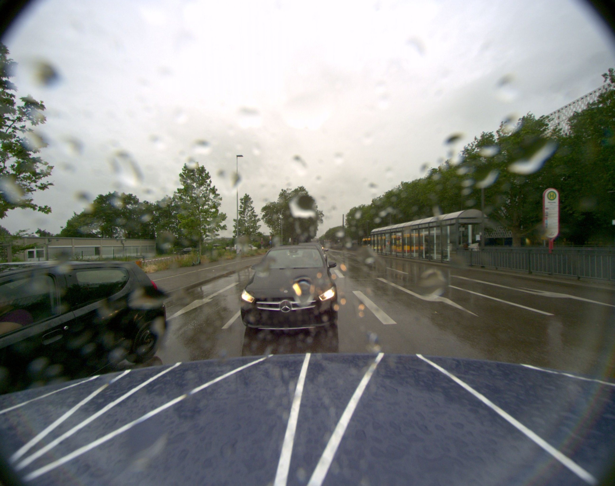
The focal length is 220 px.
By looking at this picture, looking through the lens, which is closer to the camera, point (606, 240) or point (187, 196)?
point (187, 196)

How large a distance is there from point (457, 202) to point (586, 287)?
141ft

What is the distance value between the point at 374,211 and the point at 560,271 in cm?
6492

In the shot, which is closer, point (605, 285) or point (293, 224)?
point (605, 285)

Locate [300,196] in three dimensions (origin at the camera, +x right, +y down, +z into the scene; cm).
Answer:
(-243, -1365, 6042)

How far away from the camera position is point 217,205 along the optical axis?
63.7 ft

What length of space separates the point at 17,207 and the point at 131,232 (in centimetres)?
6830

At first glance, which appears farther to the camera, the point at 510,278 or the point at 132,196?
the point at 132,196

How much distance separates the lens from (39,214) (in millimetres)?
7950

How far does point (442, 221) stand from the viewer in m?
13.3

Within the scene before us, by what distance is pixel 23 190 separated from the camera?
748 cm

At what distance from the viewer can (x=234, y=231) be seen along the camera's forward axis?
30265 millimetres

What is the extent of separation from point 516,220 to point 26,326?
48.3 meters

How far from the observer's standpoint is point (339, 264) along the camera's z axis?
54.1 feet

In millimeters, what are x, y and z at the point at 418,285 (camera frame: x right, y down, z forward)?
(4085, 1491, 8058)

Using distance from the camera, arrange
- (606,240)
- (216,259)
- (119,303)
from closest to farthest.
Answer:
1. (119,303)
2. (216,259)
3. (606,240)

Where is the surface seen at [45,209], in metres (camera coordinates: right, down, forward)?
(-9.76, -1.34, 8.02)

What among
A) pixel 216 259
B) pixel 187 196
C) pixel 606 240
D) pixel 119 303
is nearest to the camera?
pixel 119 303

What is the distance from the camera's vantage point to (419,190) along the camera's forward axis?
51202mm

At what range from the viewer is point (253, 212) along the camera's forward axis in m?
30.7

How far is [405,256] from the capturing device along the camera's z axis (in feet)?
67.9

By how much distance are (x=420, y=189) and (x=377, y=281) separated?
136ft

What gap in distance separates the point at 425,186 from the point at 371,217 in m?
27.1
